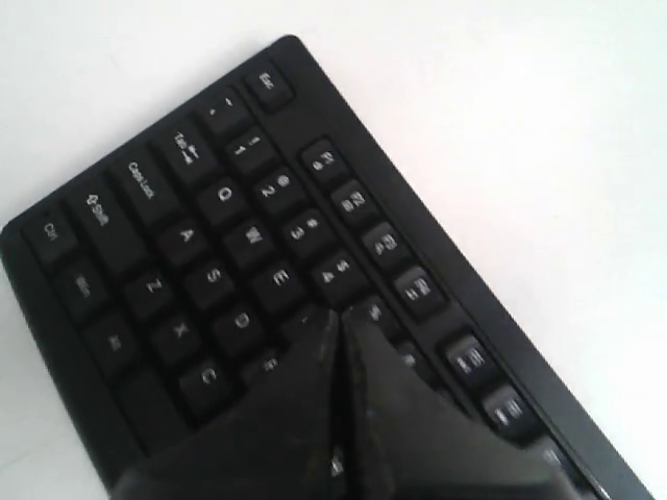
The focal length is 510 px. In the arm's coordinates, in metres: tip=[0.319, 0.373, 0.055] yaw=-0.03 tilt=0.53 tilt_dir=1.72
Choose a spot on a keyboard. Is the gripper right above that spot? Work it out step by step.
Keyboard: at (170, 273)
Spot straight below the gripper: (351, 351)
Gap right in the picture ≈ -0.063 m
Gap up in the picture ≈ 0.026 m
Picture right, in the arm's axes = (cos(yaw), sin(yaw)) = (cos(-0.03), sin(-0.03)) = (1.000, -0.030)
Picture up, in the arm's axes = (-sin(yaw), cos(yaw)) = (0.030, 1.000)
Move = gap right · picture right + gap up · picture up = -0.063 · (1.000, -0.030) + 0.026 · (0.030, 1.000) = (-0.062, 0.028) m
Goal = tip + move = (0.319, 0.373) + (-0.062, 0.028) = (0.257, 0.401) m
Length of the move = √((-0.062)² + 0.028²) = 0.068 m
Lined up (within 0.02 m)? 0.068 ≥ 0.02, so no
